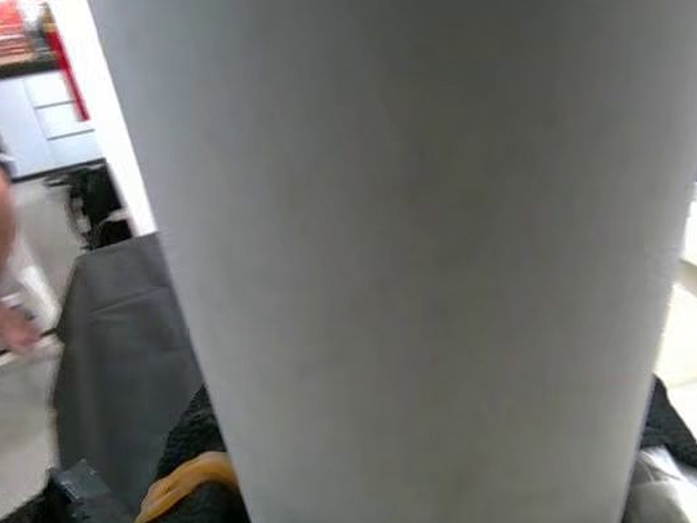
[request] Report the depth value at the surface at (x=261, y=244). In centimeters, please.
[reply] 4.5cm
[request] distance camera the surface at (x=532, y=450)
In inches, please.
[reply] 2.0in
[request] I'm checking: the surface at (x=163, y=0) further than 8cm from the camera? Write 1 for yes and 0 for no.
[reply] 0
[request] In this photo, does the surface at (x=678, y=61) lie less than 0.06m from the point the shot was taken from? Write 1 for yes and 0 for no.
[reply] 1
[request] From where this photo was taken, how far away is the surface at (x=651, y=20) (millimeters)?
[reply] 36mm
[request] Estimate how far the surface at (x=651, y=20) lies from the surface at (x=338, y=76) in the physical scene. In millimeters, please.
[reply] 22mm
